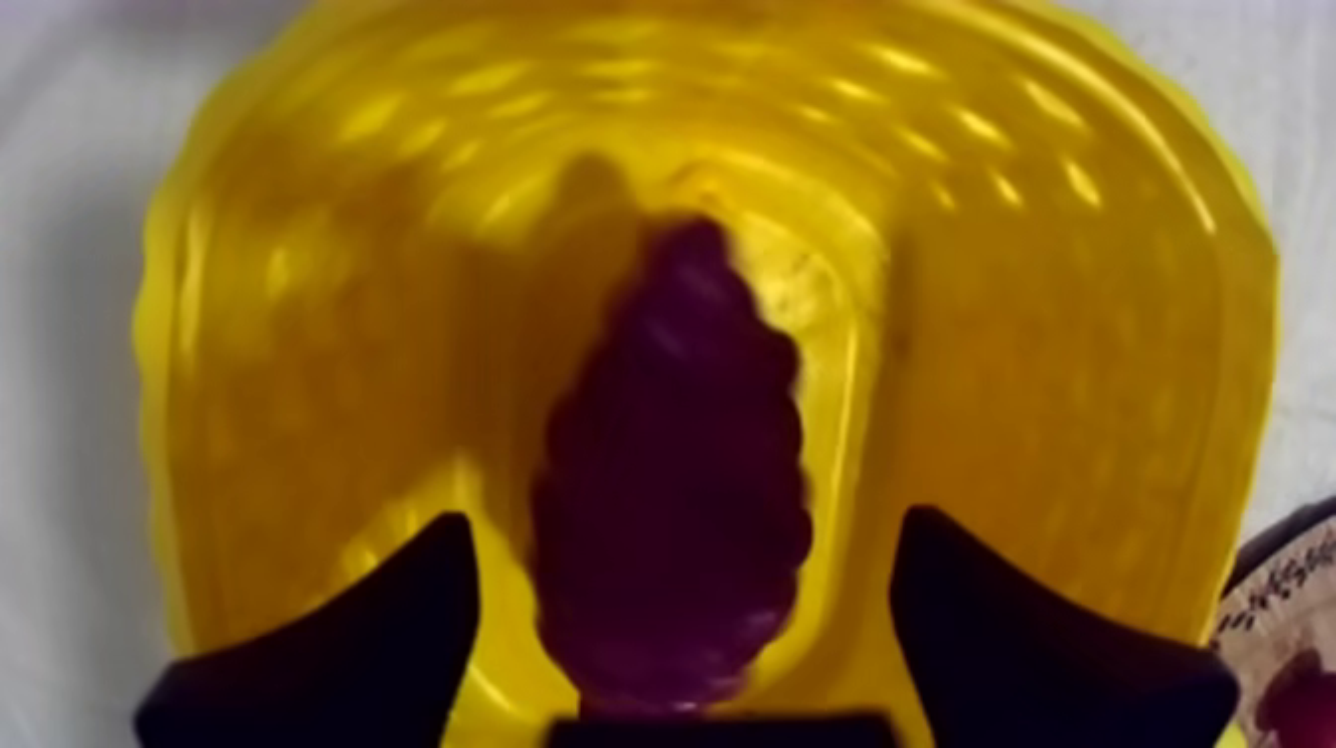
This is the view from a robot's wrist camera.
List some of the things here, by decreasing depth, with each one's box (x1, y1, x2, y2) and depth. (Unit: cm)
1. brown patterned plate: [1213, 497, 1336, 748]; 25.1 cm
2. yellow plastic basket: [135, 0, 1276, 746]; 17.3 cm

